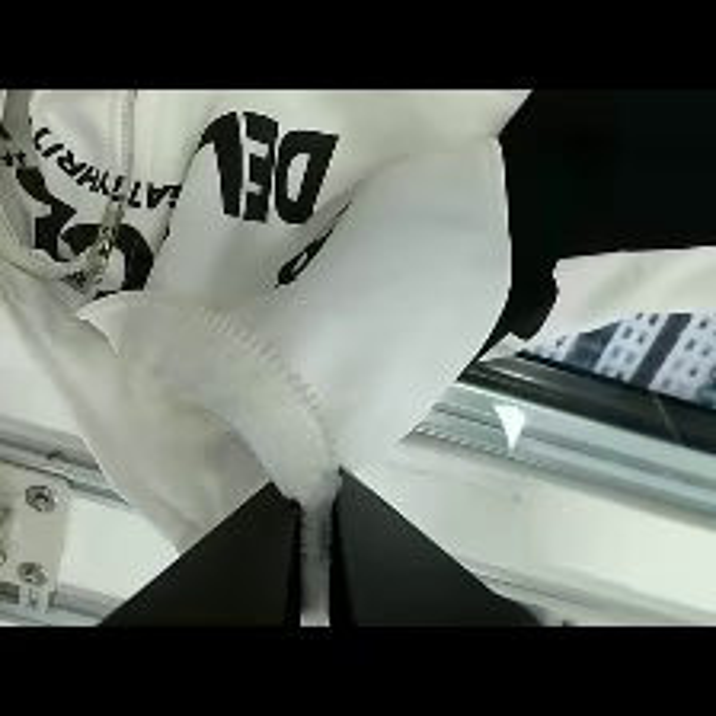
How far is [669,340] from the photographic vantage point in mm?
391

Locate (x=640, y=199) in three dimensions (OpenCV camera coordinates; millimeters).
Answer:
(155, -93, 346)

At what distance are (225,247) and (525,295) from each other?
0.501 feet

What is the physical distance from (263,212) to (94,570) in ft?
1.010

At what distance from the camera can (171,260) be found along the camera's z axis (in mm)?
358

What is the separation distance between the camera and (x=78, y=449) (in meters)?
0.471

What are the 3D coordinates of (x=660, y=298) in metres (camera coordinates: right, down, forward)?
(0.177, -0.050, 0.372)

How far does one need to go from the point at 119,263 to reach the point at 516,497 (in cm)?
27.3

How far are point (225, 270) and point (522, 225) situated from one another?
0.477ft

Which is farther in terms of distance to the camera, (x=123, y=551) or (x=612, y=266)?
(x=123, y=551)

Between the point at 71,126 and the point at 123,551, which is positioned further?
the point at 123,551

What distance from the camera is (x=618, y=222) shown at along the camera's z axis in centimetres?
35.2

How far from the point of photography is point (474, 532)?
47.2cm

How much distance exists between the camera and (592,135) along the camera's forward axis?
333mm

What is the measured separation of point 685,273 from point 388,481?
20.2 centimetres

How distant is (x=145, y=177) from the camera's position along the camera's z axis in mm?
344

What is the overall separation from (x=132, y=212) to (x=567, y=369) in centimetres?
24.6

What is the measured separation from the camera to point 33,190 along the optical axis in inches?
13.88

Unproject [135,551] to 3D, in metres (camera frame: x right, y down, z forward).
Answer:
(-0.122, 0.108, 0.512)

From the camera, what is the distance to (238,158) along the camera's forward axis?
1.097 ft
